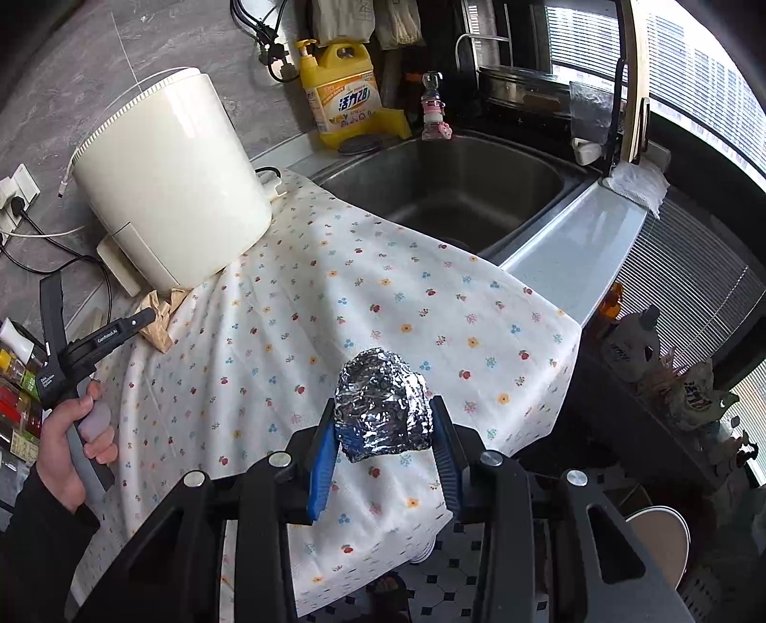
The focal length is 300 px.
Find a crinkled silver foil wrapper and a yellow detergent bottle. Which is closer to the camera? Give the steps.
Crinkled silver foil wrapper: pixel (381, 403), depth ≈ 9.8 cm
Yellow detergent bottle: pixel (341, 89), depth ≈ 40.4 cm
Depths: 9.8 < 40.4
Closer to the camera: crinkled silver foil wrapper
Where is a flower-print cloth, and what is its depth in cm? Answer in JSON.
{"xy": [336, 282], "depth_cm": 25.2}
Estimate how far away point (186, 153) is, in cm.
21.3
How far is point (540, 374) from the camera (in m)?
0.18
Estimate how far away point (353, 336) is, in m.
0.22
